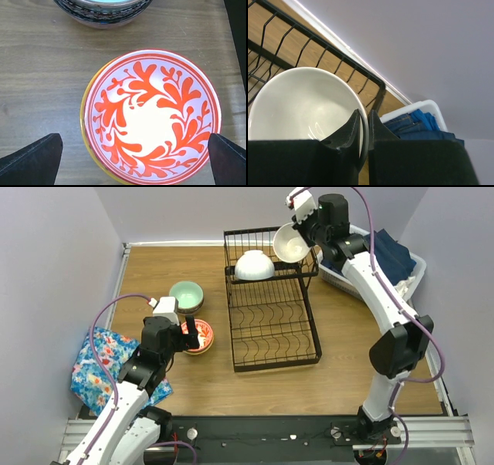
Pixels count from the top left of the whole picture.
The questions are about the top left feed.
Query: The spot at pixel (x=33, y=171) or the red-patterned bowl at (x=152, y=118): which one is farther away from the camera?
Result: The red-patterned bowl at (x=152, y=118).
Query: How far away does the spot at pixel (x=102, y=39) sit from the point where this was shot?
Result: 32 centimetres.
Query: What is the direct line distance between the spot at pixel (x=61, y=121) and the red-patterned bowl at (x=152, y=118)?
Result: 10 centimetres.
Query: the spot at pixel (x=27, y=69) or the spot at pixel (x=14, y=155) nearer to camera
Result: The spot at pixel (x=14, y=155).
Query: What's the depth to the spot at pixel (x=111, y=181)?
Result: 28 centimetres.
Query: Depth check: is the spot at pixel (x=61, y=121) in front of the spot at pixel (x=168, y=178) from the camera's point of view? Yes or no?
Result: No.
